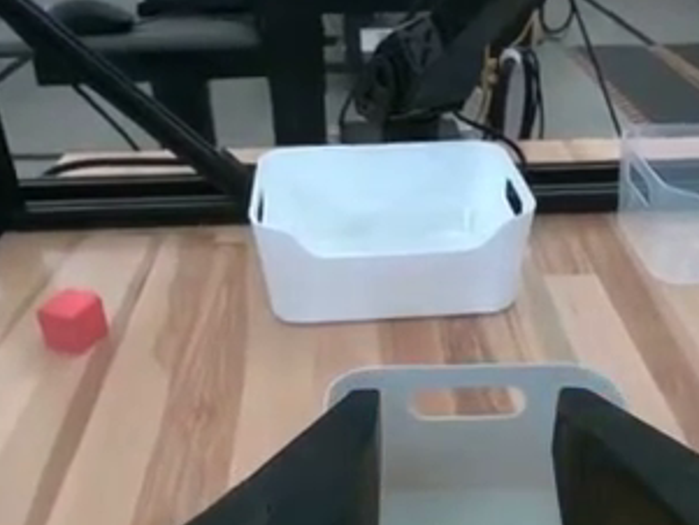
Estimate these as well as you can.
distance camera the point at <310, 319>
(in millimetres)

532 mm

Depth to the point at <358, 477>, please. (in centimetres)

8.1 cm

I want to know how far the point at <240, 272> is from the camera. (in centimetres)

59.8 cm

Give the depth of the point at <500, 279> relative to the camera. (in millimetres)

521 mm

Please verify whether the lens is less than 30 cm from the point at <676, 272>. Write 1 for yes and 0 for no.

0

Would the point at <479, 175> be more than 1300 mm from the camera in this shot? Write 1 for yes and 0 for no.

0

